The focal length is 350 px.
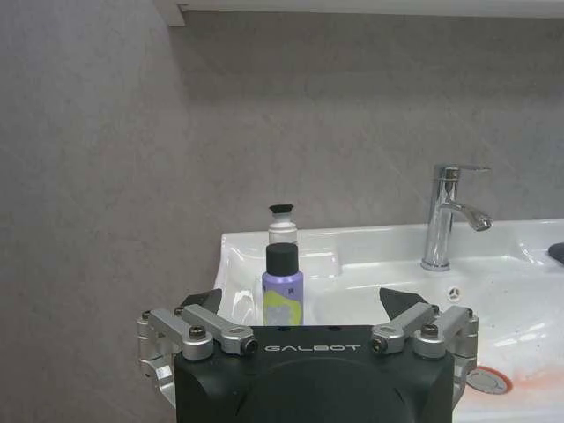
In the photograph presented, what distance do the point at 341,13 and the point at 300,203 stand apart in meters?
0.34

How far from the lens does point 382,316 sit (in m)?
0.57

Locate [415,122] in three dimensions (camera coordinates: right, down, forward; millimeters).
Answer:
(252, -178, 660)

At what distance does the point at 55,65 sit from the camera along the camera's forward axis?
57.8 cm

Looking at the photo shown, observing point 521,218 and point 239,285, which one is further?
point 521,218

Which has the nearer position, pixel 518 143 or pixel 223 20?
pixel 223 20

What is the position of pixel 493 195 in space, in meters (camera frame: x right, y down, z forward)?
(0.433, -0.043, 0.709)

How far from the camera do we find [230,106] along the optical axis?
2.029 ft

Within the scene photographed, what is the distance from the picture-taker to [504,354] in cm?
57.4

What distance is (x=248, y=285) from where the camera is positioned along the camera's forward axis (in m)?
0.59

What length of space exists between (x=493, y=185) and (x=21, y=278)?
3.064ft

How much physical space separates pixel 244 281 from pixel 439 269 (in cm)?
35.4

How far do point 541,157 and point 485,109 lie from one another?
16.4 centimetres

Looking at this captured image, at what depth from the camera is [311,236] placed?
65.4 centimetres

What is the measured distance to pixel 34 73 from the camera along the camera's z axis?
22.73 inches

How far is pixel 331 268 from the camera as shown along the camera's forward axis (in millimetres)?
632

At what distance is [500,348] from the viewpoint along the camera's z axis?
0.58 metres

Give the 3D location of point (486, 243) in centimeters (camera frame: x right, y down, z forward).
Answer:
(41.1, 5.6, 69.7)

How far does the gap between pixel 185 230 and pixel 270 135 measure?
239 mm

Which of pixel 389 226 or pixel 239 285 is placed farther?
pixel 389 226

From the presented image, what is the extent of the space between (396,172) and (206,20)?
0.44 m
